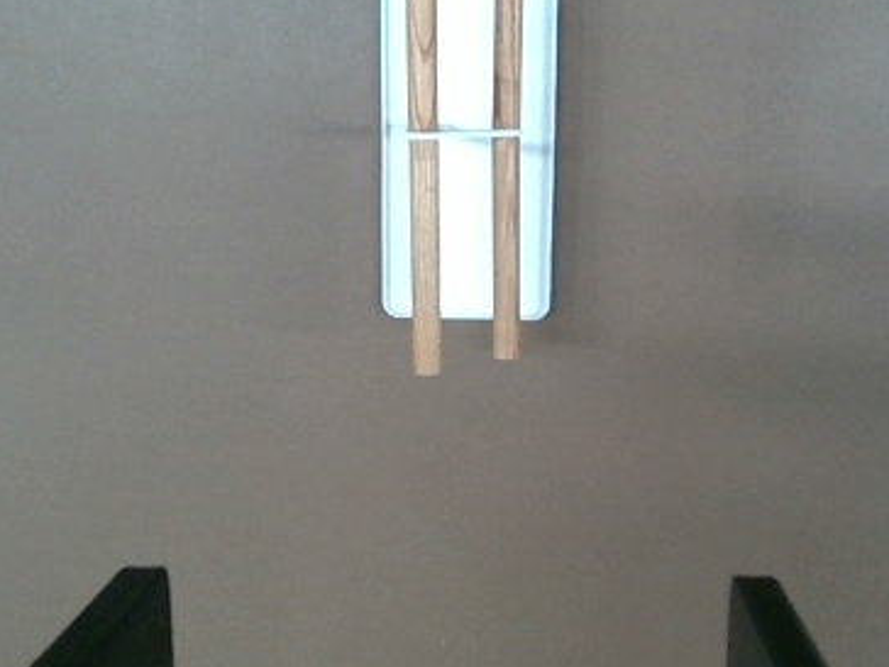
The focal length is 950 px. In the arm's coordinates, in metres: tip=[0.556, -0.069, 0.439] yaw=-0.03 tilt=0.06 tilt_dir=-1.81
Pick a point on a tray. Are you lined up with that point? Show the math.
Tray: at (545, 116)
Where the gripper would land: (500, 294)
Error right in the image ≈ 0.028 m
Error up in the image ≈ 0.094 m
Image right, in the arm's axes = (cos(yaw), sin(yaw)) = (cos(-0.03), sin(-0.03)) = (1.000, -0.030)
Image up, in the arm's axes = (-sin(yaw), cos(yaw)) = (0.030, 1.000)
Move = error right · image right + error up · image up = 0.028 · (1.000, -0.030) + 0.094 · (0.030, 1.000) = (0.031, 0.093) m
Target = tip + move = (0.556, -0.069) + (0.031, 0.093) = (0.587, 0.024) m
Distance to move = √(0.031² + 0.093²) = 0.098 m
Lined up (within 0.02 m)? 0.098 ≥ 0.02, so no
